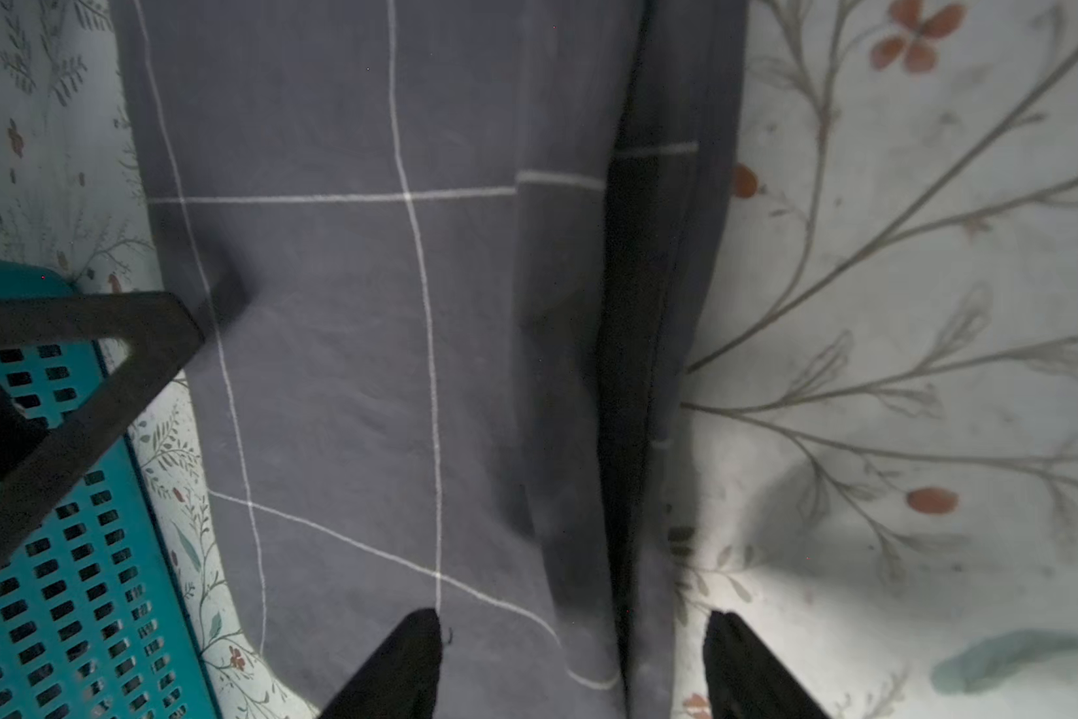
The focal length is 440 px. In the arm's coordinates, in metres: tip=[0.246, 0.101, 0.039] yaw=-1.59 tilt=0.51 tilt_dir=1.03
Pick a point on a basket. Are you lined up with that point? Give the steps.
Basket: pixel (87, 693)
Where the gripper would land: (605, 594)
Gap right in the picture ≈ -0.262 m
Gap up in the picture ≈ -0.117 m
Picture right, in the arm's axes = (cos(yaw), sin(yaw)) = (cos(-1.59), sin(-1.59)) = (-0.019, -1.000)
Picture up, in the arm's axes = (-sin(yaw), cos(yaw)) = (1.000, -0.019)
Move = gap right × picture right + gap up × picture up = -0.262 × (-0.019, -1.000) + (-0.117) × (1.000, -0.019) = (-0.112, 0.264) m
New position = tip + move = (0.246, 0.101) + (-0.112, 0.264) = (0.134, 0.365) m
Distance to move = √((-0.112)² + 0.264²) = 0.287 m
Lined up (within 0.02 m)? 0.287 ≥ 0.02, so no
